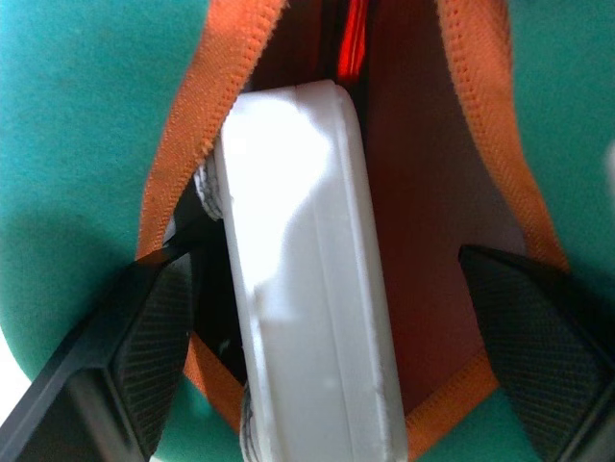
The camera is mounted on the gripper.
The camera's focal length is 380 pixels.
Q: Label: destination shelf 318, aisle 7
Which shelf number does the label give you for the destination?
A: Shelf 318
Q: Please tell me the depth of point (x=97, y=280) as seen from the camera. Tell me briefly.
A: 76 millimetres from the camera.
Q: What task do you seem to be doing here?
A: Packing or unpacking a bag
Q: Let me know the depth of the white box near (x=307, y=270). Tell me briefly.
A: About 70 millimetres.
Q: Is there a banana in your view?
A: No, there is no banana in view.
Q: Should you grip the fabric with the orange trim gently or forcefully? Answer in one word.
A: Gently
Q: If you stretched a string from the white box near (x=307, y=270) straight to point (x=505, y=320), how long would it be? Answer in a sentence.
A: I'd say 45 millimetres.
